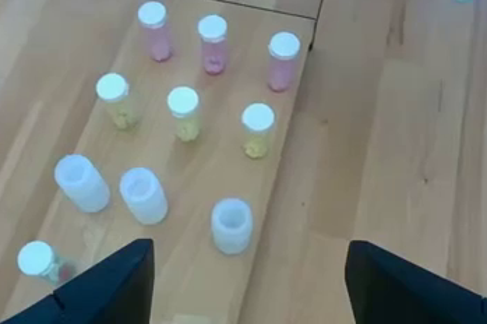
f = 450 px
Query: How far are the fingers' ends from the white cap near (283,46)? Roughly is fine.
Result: 34 cm
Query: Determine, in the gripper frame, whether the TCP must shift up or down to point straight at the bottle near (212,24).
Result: up
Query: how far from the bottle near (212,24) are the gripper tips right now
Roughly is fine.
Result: 35 cm
